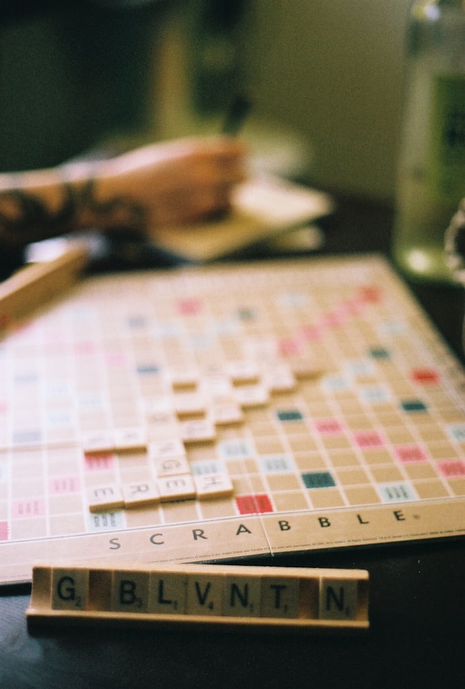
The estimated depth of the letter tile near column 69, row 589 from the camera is 52.0 cm.
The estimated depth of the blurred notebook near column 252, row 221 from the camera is 89.8 cm.
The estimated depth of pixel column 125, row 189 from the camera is 89.6 cm.
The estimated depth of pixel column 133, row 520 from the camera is 56.5 cm.
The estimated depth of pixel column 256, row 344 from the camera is 72.2 cm.
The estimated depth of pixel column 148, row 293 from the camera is 78.6 cm.
